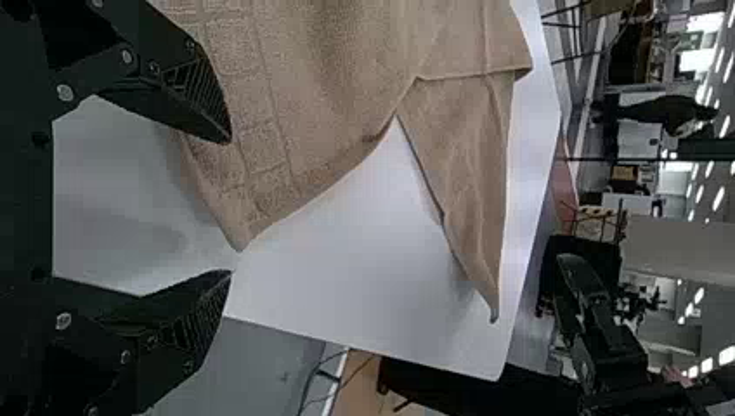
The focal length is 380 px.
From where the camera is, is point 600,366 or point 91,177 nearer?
point 91,177

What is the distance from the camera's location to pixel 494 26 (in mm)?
432

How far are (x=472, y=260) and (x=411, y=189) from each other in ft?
0.49

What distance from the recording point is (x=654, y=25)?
328.13 inches

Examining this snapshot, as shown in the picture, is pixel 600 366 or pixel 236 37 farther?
pixel 600 366

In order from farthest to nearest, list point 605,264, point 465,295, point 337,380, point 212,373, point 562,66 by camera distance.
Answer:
1. point 562,66
2. point 605,264
3. point 337,380
4. point 212,373
5. point 465,295

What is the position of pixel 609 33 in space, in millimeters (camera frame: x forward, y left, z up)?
(7261, -4722, 3377)

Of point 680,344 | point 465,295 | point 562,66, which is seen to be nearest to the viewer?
point 465,295

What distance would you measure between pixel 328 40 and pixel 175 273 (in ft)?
0.56

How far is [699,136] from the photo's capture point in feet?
13.52

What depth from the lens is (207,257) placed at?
8.39 inches

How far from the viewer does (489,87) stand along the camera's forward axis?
0.46m

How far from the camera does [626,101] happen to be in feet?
25.32

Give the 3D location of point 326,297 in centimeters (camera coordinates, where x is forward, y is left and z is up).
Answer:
(29.3, 3.2, -7.1)

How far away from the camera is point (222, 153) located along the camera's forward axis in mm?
208

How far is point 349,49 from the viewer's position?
25.8 cm

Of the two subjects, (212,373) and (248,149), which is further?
(212,373)

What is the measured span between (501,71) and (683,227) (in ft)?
18.02

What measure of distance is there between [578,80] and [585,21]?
2.60m

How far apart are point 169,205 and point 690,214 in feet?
34.44

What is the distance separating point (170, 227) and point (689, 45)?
12185mm

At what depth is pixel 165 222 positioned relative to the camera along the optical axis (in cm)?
19.4

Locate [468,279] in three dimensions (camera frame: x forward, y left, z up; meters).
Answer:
(0.516, -0.139, -0.101)
